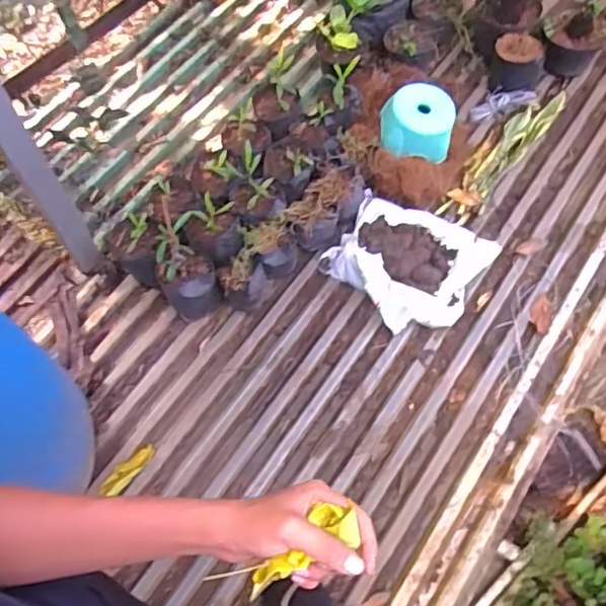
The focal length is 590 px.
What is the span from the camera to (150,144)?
6.119ft

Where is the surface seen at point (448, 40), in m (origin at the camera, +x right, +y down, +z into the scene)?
(0.480, -0.868, 1.959)

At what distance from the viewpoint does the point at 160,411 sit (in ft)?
5.07

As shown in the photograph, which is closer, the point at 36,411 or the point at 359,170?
the point at 36,411

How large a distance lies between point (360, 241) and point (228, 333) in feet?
1.45

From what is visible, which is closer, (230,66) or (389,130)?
(389,130)

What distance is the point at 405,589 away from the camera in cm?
131.2

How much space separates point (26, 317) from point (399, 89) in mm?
1265

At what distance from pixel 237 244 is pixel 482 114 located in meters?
0.92

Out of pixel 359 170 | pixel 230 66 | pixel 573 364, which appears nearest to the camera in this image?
pixel 573 364

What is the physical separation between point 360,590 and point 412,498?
24.4cm

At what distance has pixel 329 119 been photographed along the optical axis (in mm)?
1741

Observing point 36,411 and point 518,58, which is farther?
point 518,58

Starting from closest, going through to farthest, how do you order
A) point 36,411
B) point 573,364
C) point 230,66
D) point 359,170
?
point 36,411, point 573,364, point 359,170, point 230,66

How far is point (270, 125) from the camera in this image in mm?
1707

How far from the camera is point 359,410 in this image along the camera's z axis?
1513 mm

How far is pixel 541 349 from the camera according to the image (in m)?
1.56

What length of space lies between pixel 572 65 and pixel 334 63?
79.5 cm

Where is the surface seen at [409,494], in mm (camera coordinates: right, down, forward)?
(259, 463, 1439)

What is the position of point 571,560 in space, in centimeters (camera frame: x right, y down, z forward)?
(55.6, 53.5, 123.0)

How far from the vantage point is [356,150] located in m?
1.72

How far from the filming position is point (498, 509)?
139.7 centimetres

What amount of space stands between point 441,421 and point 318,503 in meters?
1.09
